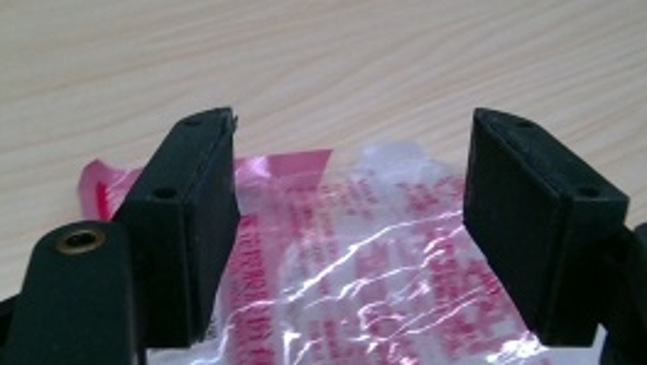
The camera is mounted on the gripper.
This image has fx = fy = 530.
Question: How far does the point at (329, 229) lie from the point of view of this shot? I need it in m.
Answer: Looks like 0.199m.

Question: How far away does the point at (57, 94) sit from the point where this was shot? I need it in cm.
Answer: Somewhere near 26.6cm.

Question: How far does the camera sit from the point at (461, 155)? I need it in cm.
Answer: It's about 25.9cm away.

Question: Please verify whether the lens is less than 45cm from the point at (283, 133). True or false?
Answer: True.

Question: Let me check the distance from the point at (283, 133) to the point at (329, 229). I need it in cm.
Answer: Approximately 7.8cm.

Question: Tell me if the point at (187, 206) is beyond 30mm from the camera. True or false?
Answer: True.

